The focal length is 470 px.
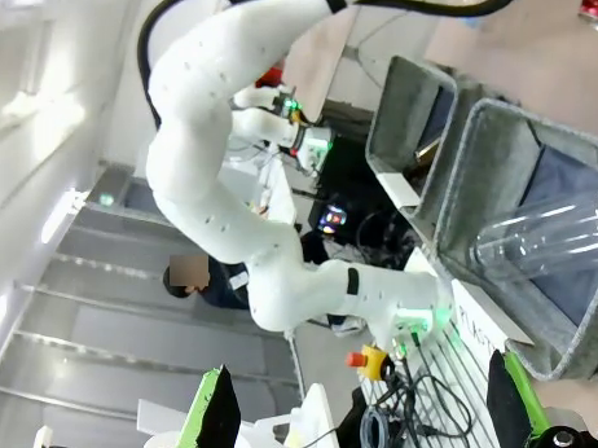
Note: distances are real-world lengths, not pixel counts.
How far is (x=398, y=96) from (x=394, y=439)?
0.719m

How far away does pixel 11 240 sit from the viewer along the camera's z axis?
3.268 meters

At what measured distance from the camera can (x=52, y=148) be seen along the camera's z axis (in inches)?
146.72

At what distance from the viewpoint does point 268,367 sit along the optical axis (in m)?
4.306

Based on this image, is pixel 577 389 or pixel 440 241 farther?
pixel 440 241

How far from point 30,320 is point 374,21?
3507 millimetres

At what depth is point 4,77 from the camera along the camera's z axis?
254.1 cm

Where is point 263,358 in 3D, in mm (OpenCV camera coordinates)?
(-352, 1268, 4376)

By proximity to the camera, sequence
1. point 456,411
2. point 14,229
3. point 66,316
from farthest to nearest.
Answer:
point 66,316, point 14,229, point 456,411

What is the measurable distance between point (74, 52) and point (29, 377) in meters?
2.694

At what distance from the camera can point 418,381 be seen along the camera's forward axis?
3.028ft

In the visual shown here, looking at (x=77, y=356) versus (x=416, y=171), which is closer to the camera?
(x=416, y=171)

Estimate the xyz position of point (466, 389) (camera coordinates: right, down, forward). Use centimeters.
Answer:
(30.9, 30.4, 80.0)

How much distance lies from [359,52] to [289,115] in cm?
44.1

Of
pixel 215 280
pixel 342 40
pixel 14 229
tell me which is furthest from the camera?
pixel 14 229

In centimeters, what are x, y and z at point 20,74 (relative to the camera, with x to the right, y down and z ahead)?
(-193.0, -105.3, 276.4)

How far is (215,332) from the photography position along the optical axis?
440.4 cm

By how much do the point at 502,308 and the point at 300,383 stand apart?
373.3 centimetres

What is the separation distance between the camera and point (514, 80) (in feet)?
2.125

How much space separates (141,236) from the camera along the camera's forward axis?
5056 millimetres

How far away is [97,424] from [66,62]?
2918 millimetres

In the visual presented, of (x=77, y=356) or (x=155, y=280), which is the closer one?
(x=77, y=356)

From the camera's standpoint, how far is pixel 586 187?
1.526ft
